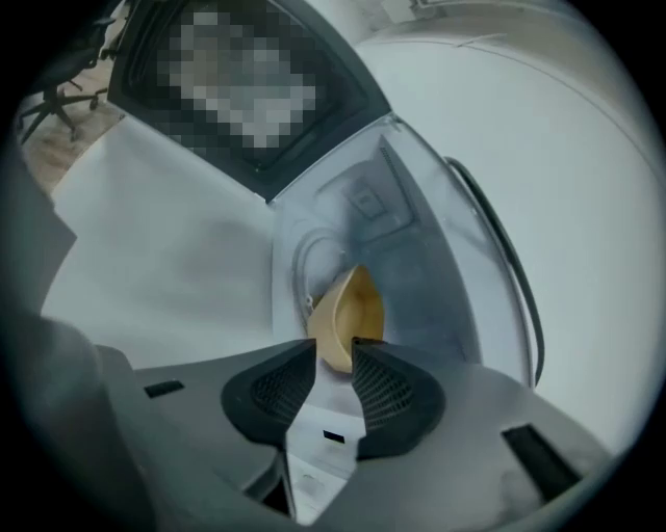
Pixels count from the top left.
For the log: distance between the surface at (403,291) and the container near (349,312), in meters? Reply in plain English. The 3D distance between the surface at (403,291) and the container near (349,312) comes to 0.176 meters.
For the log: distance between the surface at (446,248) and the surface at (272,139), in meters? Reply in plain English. The 3D distance between the surface at (446,248) and the surface at (272,139) comes to 0.260 meters.
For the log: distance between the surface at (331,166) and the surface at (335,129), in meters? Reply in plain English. The 3D distance between the surface at (331,166) and the surface at (335,129) comes to 0.057 meters.
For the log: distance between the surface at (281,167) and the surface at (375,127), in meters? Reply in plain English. The 3D distance between the surface at (281,167) and the surface at (375,127) comes to 0.149 meters.
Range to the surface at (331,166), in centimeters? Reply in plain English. The estimated depth of the surface at (331,166) from the camera is 22.0 centimeters.
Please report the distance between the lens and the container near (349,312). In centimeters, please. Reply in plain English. In this image, the depth of the container near (349,312) is roughly 31.1 centimeters.
